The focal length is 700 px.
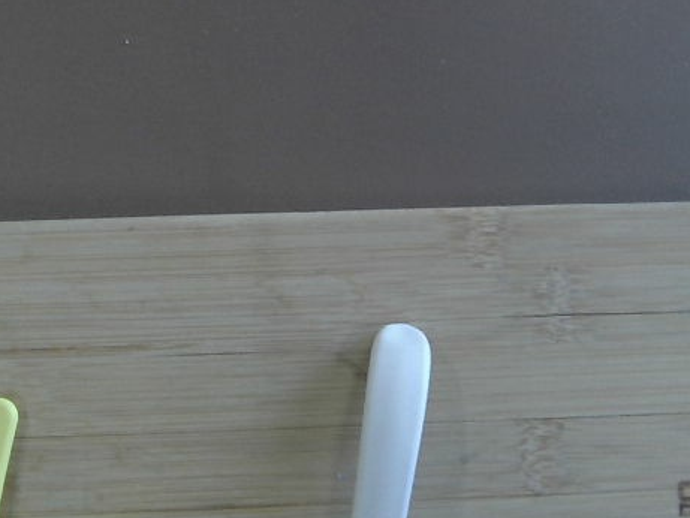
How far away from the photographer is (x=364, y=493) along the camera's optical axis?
18.3cm

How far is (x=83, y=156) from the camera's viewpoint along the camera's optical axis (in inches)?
8.73

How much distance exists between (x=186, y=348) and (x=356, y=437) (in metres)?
0.056

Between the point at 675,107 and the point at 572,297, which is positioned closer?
the point at 572,297

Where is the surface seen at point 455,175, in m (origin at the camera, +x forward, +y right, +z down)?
(0.225, 0.036, -0.027)

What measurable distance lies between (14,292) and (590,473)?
0.175 metres

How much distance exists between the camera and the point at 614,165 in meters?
0.226

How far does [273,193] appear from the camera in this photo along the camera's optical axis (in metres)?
0.222

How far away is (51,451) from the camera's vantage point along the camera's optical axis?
0.197 metres

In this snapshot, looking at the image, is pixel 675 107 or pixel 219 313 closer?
pixel 219 313

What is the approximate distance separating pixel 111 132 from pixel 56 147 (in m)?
0.018

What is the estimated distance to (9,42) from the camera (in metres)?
0.224

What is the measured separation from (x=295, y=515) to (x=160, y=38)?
0.154 m

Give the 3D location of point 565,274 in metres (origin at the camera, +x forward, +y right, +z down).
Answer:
(0.206, 0.065, 0.005)

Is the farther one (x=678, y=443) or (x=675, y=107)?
(x=675, y=107)

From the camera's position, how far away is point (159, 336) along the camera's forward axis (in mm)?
201

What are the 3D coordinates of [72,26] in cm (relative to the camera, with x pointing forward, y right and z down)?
(22.5, -8.7, -7.4)

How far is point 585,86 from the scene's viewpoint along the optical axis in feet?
0.749

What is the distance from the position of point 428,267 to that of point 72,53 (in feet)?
0.433

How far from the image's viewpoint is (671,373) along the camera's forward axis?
20.4 centimetres

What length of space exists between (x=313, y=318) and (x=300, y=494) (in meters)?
0.051
